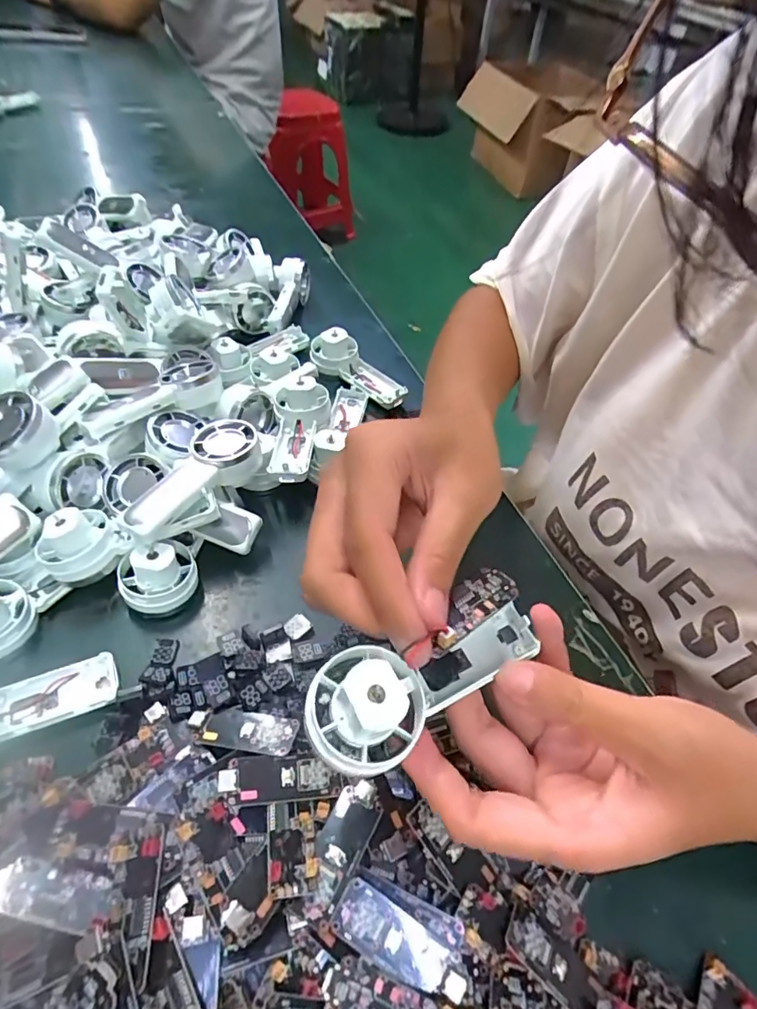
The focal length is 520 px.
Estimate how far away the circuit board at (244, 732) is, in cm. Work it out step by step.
Edges: (189, 719), (294, 741)
Actual size ≈ 5.0 cm
Size in pixels = sqrt((294 - 189)^2 + (741 - 719)^2) = 107 px
Depth = focal length * actual size / size in pixels = 520 * 5.0 / 107 = 24.3 cm
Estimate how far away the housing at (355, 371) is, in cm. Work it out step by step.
Edges: (317, 335), (394, 409)
Actual size ≈ 8.4 cm
Size in pixels = sqrt((394 - 317)^2 + (409 - 335)^2) = 107 px
Depth = focal length * actual size / size in pixels = 520 * 8.4 / 107 = 40.8 cm
